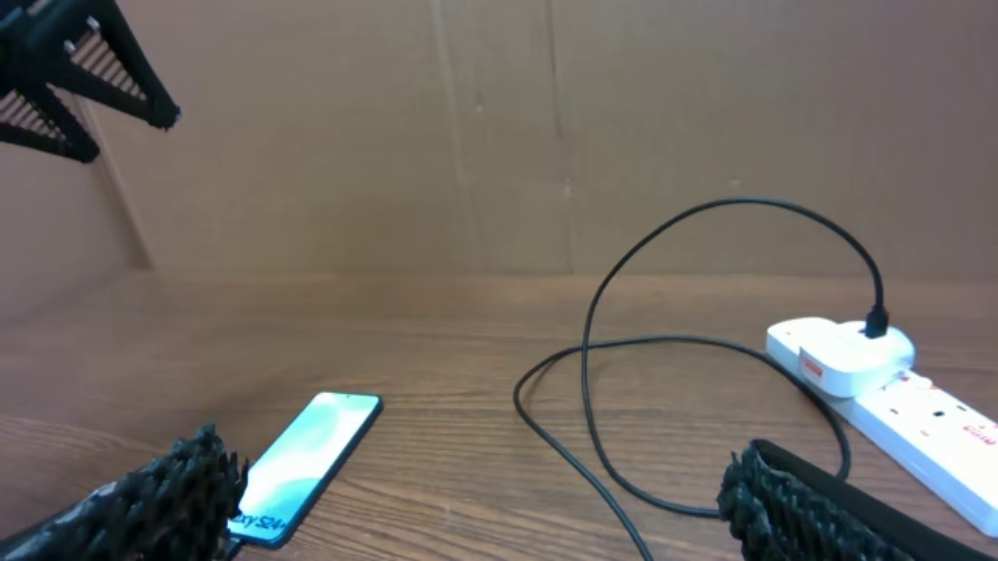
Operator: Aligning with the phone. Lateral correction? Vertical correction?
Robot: Left 0.165 m, down 0.241 m.
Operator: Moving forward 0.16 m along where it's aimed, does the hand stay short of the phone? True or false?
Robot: True.
